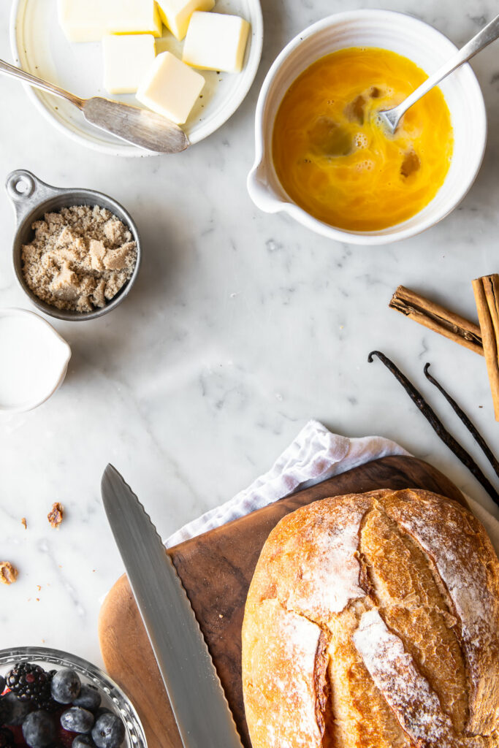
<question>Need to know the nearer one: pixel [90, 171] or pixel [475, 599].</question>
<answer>The nearer one is pixel [475, 599].</answer>
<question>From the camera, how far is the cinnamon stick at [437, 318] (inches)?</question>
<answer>The depth is 23.9 inches.</answer>
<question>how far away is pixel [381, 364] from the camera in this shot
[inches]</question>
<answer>Roughly 24.2 inches from the viewpoint.</answer>
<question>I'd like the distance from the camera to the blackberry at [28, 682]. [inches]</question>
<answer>Depth: 22.0 inches.</answer>
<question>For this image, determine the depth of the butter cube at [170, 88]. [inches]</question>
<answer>The camera is 22.5 inches from the butter cube at [170, 88].</answer>
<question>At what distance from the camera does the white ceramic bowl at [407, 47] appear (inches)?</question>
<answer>Approximately 22.1 inches.</answer>
